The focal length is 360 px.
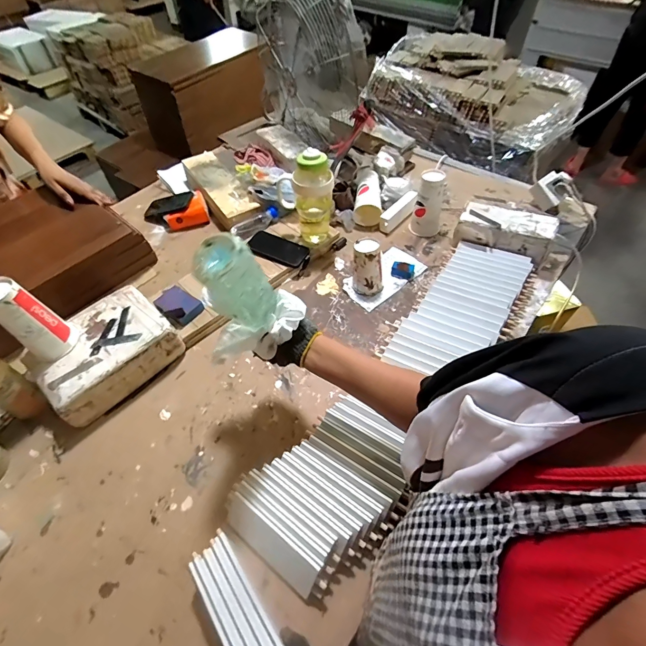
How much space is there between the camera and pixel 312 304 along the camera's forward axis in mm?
917

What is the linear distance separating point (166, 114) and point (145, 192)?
35.38 inches

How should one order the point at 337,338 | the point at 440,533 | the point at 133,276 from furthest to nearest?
the point at 133,276, the point at 337,338, the point at 440,533

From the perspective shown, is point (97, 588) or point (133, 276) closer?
point (97, 588)

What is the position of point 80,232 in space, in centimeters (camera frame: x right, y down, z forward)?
(-62.1, -23.1, 92.1)

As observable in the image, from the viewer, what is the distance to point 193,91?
5.750 ft

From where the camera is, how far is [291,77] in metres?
1.146

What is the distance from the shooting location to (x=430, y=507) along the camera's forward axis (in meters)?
0.314

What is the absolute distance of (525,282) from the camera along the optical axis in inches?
34.83

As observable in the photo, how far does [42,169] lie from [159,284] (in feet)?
1.345

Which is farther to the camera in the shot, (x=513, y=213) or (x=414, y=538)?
(x=513, y=213)

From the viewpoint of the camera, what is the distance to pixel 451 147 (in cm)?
175.1

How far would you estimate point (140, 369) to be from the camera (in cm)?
75.7

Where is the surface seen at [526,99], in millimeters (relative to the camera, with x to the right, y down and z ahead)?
(1064, -1165, 1915)

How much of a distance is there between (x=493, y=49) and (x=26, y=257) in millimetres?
2423

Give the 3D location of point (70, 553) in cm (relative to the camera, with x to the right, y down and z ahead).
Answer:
(-41.8, 38.2, 59.3)

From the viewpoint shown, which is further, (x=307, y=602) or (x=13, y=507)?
(x=13, y=507)

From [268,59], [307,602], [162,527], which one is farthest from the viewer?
[268,59]

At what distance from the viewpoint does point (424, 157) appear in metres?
1.383

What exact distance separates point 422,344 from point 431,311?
9.3 centimetres

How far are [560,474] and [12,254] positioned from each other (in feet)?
3.821

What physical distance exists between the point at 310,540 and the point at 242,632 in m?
0.137

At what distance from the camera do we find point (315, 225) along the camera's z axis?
1.035 m
